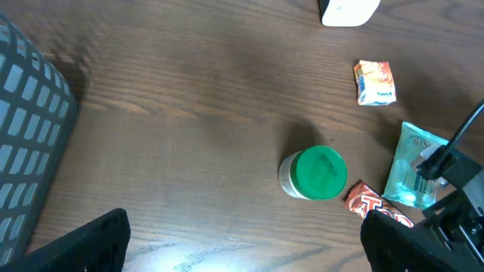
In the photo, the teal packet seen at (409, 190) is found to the right of the gripper.
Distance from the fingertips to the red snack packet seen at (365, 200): 32.7 cm.
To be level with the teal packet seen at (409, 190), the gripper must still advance 21.9 cm.
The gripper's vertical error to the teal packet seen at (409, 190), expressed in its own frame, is 15.8 cm down.
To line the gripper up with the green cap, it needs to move 9.0 cm to the right.
